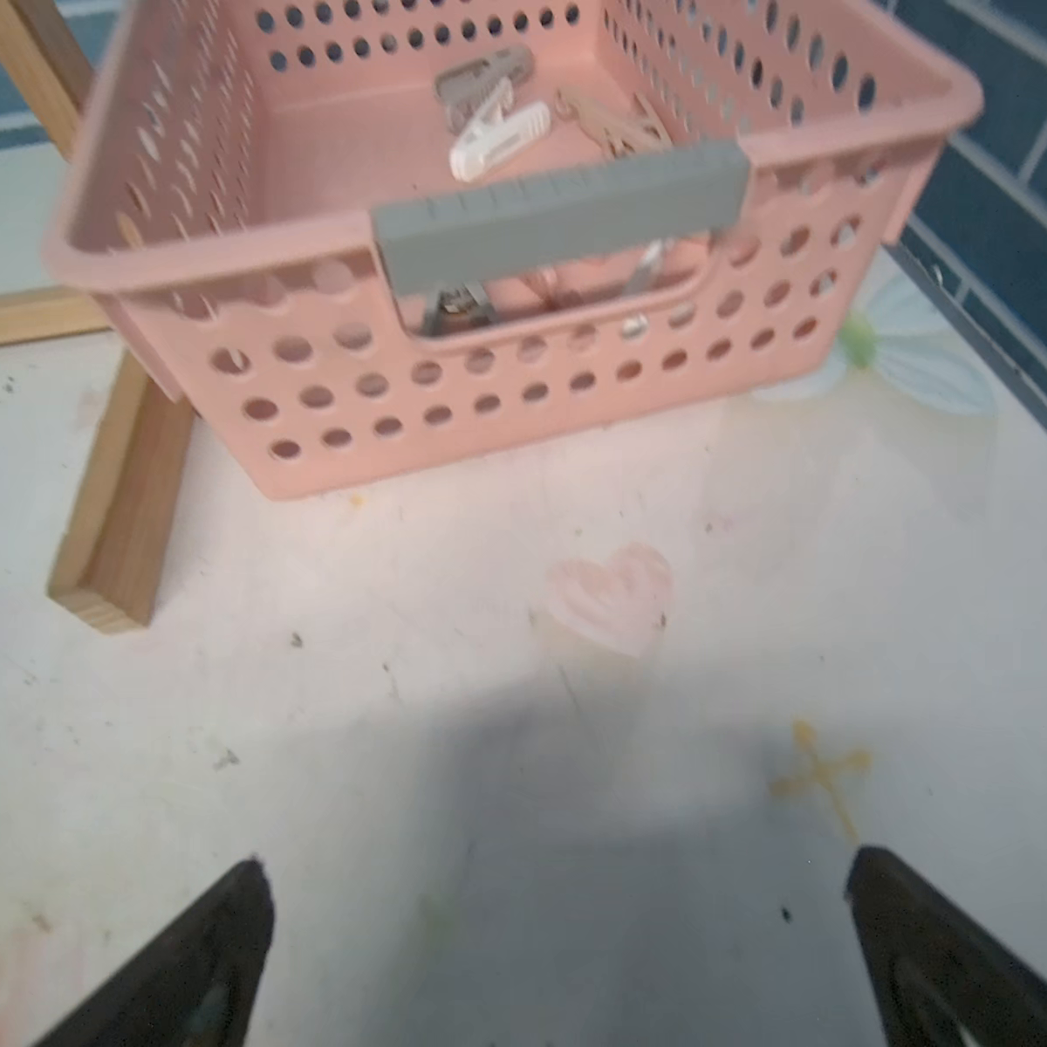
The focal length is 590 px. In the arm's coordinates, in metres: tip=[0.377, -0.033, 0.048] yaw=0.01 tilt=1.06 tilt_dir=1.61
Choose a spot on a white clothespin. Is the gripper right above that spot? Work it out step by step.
White clothespin: pixel (500, 133)
Spot straight below the gripper: (559, 905)
Offset right in the picture ≈ -0.027 m
Offset up in the picture ≈ 0.299 m
Picture right, in the arm's axes = (cos(yaw), sin(yaw)) = (cos(0.01), sin(0.01)) = (1.000, 0.010)
Picture up, in the arm's axes = (-sin(yaw), cos(yaw)) = (-0.010, 1.000)
Move = offset right * picture right + offset up * picture up = -0.027 * (1.000, 0.010) + 0.299 * (-0.010, 1.000) = (-0.030, 0.299) m
Target = tip + move = (0.377, -0.033) + (-0.030, 0.299) = (0.347, 0.266) m
Length of the move = sqrt((-0.030)^2 + 0.299^2) = 0.301 m
Lined up (within 0.02 m)? 0.301 >= 0.02, so no
